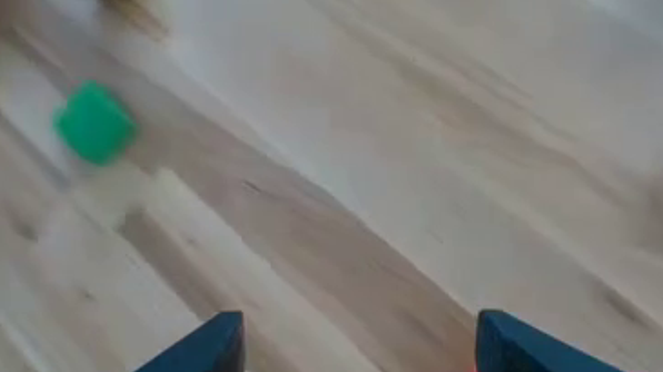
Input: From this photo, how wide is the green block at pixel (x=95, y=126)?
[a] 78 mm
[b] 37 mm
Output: [b] 37 mm
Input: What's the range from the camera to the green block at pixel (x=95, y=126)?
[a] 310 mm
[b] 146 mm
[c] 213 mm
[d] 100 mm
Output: [a] 310 mm
